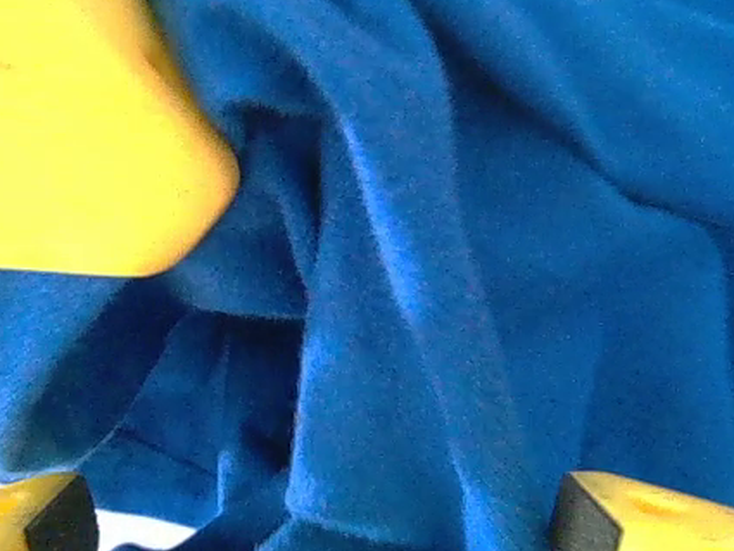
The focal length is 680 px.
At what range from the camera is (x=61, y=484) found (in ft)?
0.275

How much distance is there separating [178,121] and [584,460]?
10.8 centimetres

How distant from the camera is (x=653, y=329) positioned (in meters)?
0.140

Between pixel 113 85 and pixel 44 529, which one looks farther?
pixel 44 529

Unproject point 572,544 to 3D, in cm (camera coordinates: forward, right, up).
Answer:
(9.0, 2.6, -3.5)

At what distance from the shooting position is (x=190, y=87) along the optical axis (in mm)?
68

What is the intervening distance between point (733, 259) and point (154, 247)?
0.135m

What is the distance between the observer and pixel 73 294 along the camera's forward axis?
8.1 cm

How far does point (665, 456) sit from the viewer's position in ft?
0.449

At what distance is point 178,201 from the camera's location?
2.71 inches

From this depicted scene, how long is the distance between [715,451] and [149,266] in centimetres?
11.5

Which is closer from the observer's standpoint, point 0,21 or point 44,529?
point 0,21

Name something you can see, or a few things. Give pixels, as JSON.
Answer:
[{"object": "t-shirt", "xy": [494, 175]}]

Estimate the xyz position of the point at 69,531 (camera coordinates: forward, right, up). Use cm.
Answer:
(8.5, -3.8, -3.3)

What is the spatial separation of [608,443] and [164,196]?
0.107 m

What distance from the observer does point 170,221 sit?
70 mm

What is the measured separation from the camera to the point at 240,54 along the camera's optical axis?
71mm
